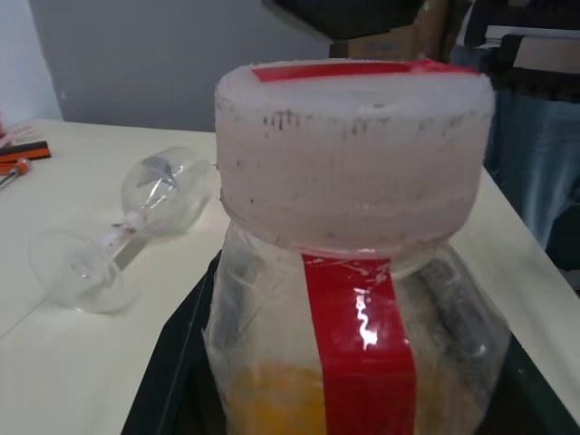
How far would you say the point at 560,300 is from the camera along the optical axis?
27.2cm

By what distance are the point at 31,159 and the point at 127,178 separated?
0.278m

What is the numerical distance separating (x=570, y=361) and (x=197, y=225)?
1.027 feet

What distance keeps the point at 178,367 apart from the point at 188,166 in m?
0.296

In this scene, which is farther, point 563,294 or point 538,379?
point 563,294

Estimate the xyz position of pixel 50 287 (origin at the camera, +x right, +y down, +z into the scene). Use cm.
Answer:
(-17.6, 5.0, 25.9)

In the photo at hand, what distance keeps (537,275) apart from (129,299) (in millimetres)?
334

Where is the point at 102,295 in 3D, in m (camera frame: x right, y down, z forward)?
(-0.138, 0.056, 0.262)

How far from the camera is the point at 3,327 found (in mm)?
240

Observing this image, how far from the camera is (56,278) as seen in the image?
0.260 m

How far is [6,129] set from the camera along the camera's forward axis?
59.6 cm

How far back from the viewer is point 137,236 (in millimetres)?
331

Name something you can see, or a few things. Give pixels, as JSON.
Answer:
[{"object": "table", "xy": [55, 362]}, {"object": "wine glass", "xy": [128, 227]}]

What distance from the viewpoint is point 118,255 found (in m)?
0.307

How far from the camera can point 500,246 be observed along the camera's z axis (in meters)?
0.336

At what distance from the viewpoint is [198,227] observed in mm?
347

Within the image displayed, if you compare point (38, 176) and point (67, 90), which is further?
point (67, 90)

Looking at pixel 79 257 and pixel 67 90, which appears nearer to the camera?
pixel 79 257
